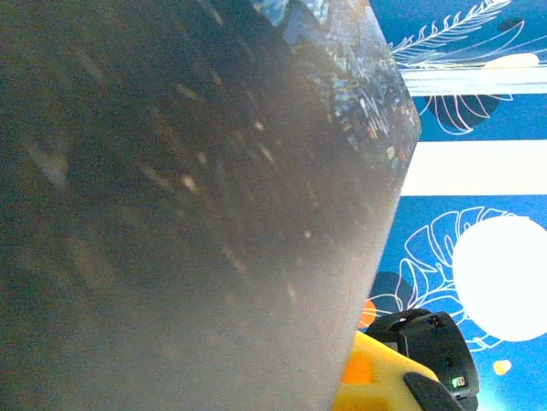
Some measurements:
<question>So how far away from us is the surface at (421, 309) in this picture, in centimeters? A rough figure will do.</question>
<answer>Looks like 27 cm.</answer>
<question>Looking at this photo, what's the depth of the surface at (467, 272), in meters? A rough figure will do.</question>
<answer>It's about 0.72 m away.</answer>
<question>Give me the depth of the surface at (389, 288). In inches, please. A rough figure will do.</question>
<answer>Looks like 28 in.</answer>
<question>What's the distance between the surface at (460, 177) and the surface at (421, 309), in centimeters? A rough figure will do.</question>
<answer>That's roughly 56 cm.</answer>
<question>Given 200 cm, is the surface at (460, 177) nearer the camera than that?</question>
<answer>Yes.</answer>
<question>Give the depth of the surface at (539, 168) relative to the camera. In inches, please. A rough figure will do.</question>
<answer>The depth is 29 in.</answer>
